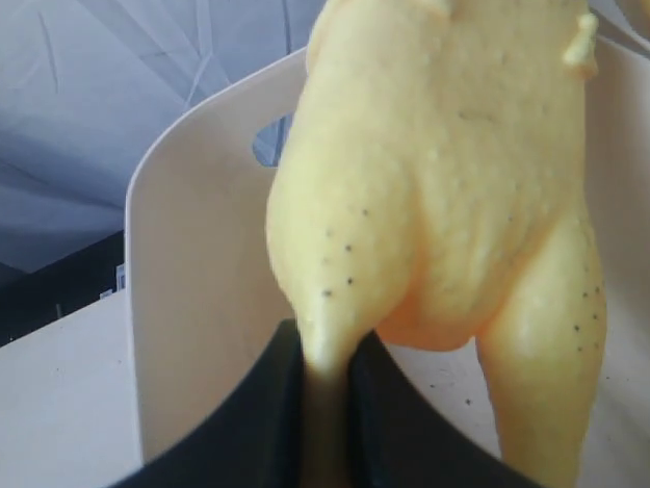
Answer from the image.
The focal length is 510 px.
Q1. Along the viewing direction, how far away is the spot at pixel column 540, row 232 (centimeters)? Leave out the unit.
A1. 12.1

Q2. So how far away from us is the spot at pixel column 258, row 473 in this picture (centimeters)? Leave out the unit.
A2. 6.3

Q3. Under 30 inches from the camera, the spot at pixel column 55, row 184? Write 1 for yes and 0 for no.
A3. 1

